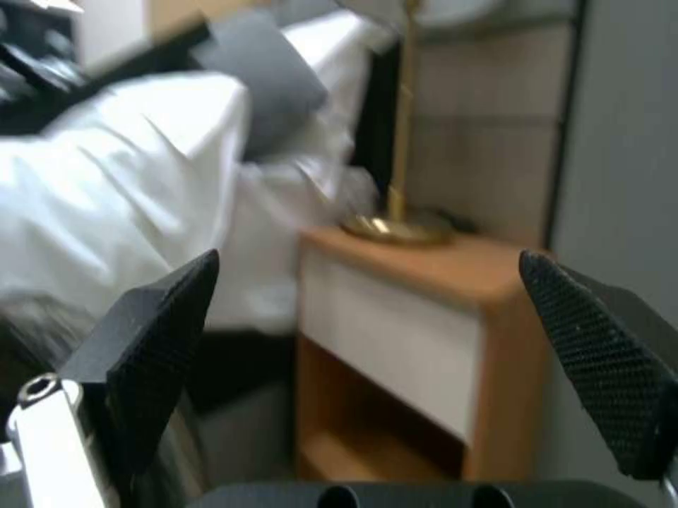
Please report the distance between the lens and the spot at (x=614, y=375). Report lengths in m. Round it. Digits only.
0.08
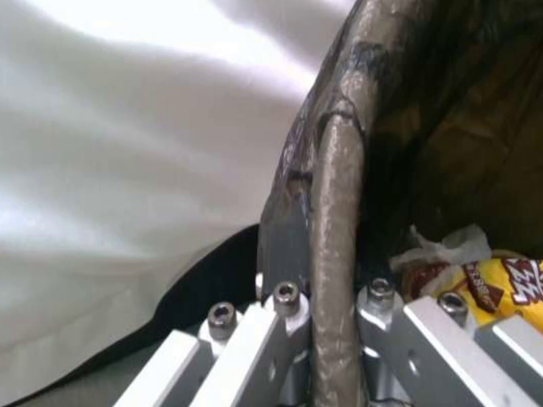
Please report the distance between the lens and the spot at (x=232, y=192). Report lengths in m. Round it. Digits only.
0.23
